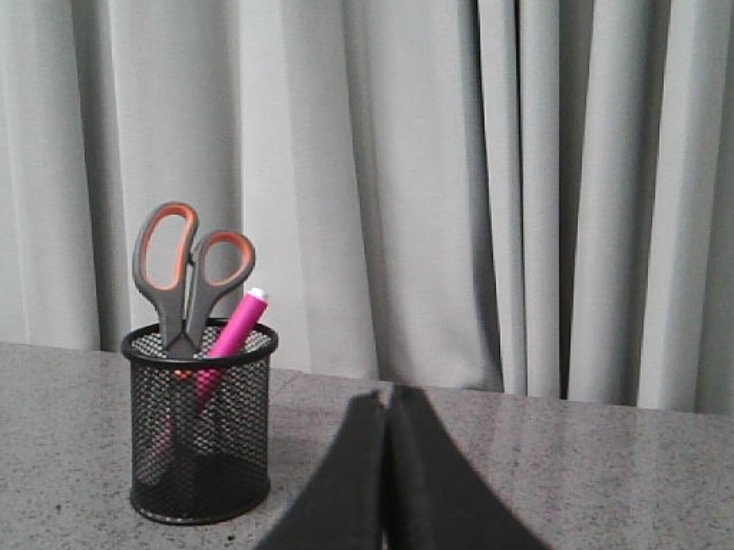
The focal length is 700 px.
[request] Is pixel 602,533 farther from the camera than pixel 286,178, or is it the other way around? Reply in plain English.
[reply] Pixel 286,178, by depth.
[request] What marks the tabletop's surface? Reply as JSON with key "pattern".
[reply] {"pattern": "speckled"}
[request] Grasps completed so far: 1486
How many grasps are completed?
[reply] 1486 grasps
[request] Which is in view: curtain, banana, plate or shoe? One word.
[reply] Curtain
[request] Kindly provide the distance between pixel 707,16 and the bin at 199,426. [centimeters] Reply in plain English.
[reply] Roughly 47.5 cm in a straight line.
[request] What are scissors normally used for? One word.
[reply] Cutting
